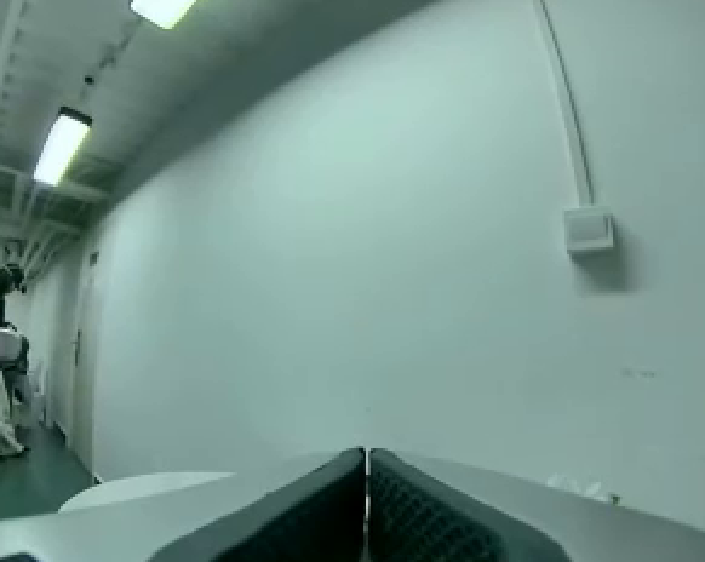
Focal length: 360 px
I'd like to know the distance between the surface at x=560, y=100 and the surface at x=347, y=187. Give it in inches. roughly 24.4 inches
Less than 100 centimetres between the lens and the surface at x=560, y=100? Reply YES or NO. YES
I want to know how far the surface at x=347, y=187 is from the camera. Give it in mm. roughly 1071 millimetres
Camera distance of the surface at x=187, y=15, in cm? roughly 144.2 centimetres
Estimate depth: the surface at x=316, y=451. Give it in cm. roughly 97.6 centimetres
